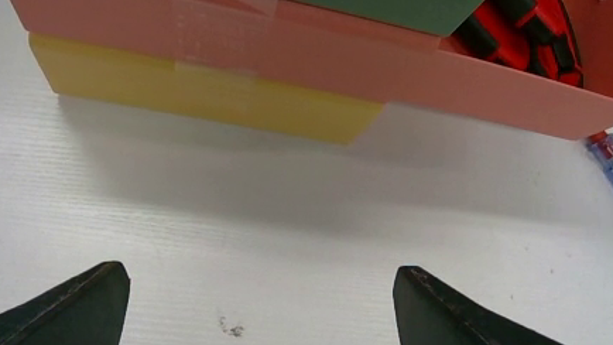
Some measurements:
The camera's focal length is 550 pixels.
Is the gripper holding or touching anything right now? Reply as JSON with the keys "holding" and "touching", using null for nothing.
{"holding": null, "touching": null}
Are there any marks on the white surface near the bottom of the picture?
Yes, there is a small dark smudge on it between the two gripper fingers.
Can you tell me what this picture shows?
Two black gripper fingers reach over a white surface toward red, yellow and green box-like pieces, with some red and black items inside the red one at the upper right.
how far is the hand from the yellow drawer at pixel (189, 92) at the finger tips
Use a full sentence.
The Euclidean distance from the gripper fingertips to the yellow drawer at pixel (189, 92) is 20.3 cm.
